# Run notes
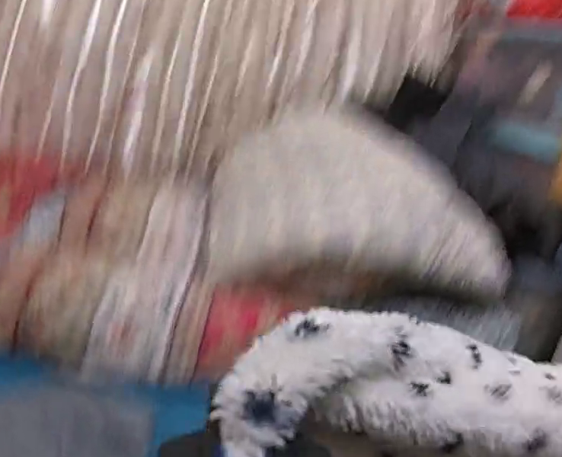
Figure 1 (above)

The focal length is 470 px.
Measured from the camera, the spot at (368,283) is 893 millimeters away.
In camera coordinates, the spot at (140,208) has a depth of 1099 millimeters.
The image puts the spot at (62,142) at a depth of 1175 millimeters.
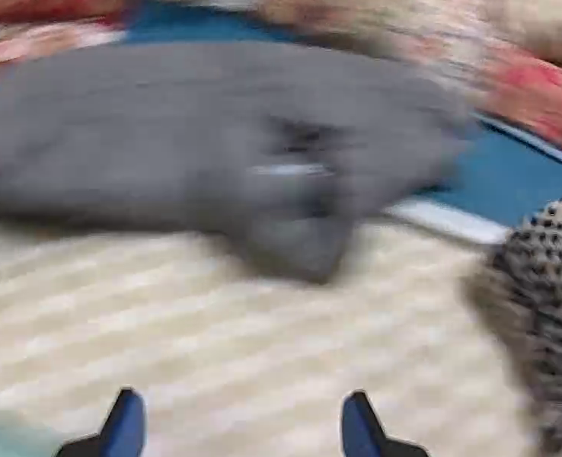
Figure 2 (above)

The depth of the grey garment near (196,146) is 330 millimeters.
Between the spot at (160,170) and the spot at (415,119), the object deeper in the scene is the spot at (415,119).
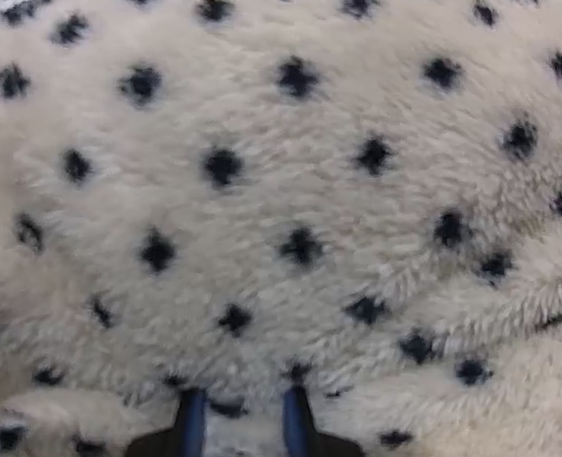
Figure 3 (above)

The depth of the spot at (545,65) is 97 millimeters.
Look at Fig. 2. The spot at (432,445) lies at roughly 245 millimeters from the camera.
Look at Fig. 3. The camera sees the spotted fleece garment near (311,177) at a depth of 98 millimeters.
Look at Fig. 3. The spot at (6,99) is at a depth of 86 millimeters.
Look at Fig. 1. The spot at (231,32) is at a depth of 1246 millimeters.
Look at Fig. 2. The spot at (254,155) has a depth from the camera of 337 millimeters.
